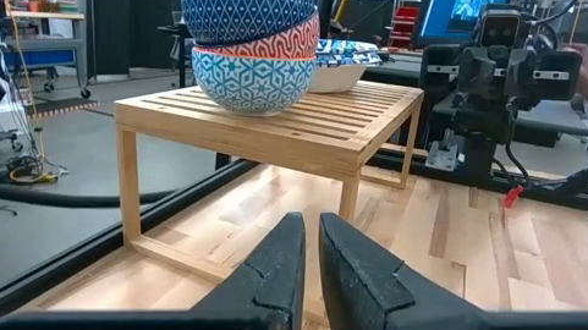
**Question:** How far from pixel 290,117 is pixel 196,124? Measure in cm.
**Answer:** It comes to 8.7 cm.

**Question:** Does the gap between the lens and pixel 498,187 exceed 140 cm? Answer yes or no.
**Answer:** no

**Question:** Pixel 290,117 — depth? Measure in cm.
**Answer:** 37.1 cm, roughly.

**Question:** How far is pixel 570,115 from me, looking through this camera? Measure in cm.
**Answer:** It's about 107.0 cm away.

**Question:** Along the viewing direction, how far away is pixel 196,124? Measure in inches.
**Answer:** Approximately 13.5 in.

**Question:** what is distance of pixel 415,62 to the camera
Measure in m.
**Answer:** 1.186 m.

